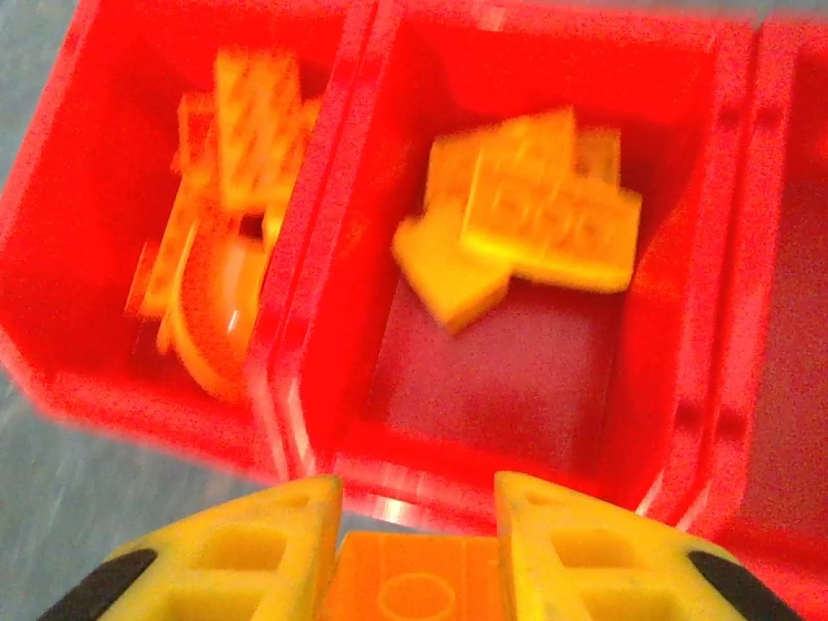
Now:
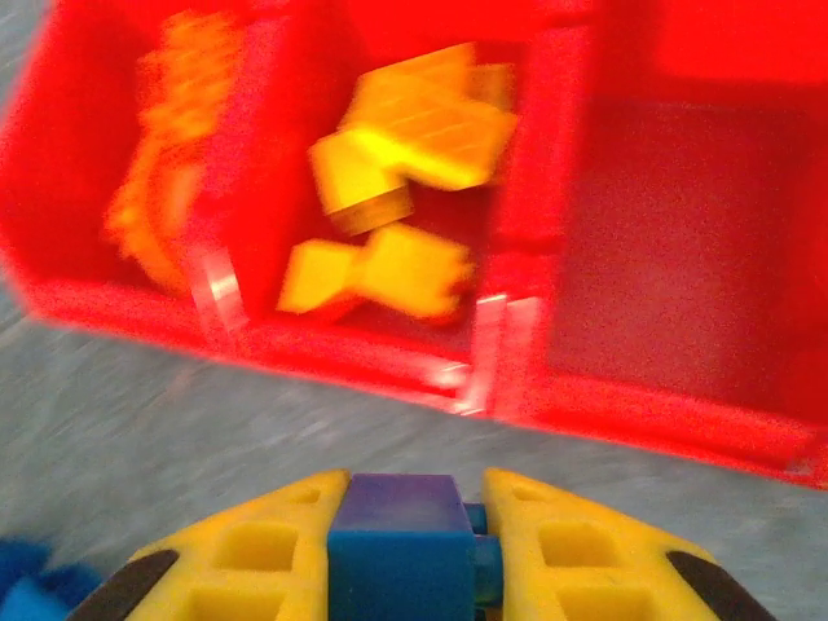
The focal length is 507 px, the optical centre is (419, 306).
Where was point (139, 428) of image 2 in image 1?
hidden
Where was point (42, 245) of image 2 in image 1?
[55, 331]
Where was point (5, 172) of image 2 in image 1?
[13, 253]
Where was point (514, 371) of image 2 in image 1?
hidden
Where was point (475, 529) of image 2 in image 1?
on the gripper
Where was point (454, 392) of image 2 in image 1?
hidden
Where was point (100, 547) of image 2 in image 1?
out of view
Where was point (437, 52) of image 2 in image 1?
[547, 117]
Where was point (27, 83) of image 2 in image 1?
[41, 139]
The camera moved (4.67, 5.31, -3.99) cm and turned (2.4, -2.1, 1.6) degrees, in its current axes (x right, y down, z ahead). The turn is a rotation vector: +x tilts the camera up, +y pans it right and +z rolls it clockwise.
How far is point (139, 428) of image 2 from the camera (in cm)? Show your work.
Match in image 1: hidden, so can't triangulate
Estimated depth ≈ 26.6 cm
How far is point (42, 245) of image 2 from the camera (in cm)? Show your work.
Match in image 1: (55, 331)
Lens distortion: small
Without the rotation = (55, 331) rotated by (-2.4, 2.1, -1.6) degrees = (82, 361)
Shift in y = 361 - 245 = 116 px
Pixels from centre = 361 - 306 = 55 px
Depth = (focal length · move down - pixels from centre · move ahead) / shift = (507 · 5.31 - 55 · (-3.99)) / 116 = (2692.17 - (-219.45)) / 116 = 2911.62 / 116 = 25.1 cm
